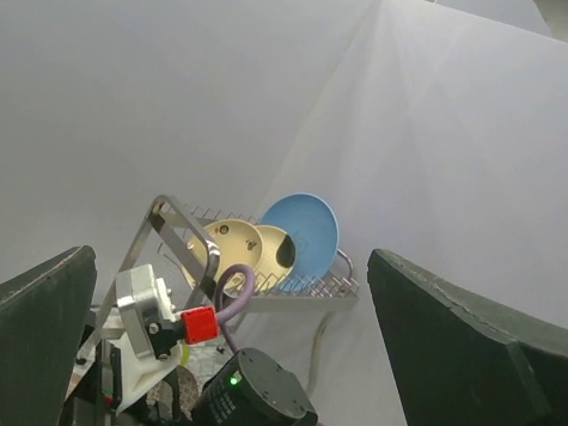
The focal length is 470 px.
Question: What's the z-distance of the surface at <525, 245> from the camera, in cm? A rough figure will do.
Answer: Somewhere near 87 centimeters.

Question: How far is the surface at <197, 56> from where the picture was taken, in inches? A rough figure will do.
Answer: 36 inches, roughly.

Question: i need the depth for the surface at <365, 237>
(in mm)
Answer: 1062 millimeters or so.

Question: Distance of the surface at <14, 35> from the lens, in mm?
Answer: Maybe 692 millimeters.

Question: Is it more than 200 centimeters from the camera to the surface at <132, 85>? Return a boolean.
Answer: false

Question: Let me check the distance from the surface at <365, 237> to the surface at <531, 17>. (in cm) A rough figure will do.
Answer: I'd say 116 centimeters.

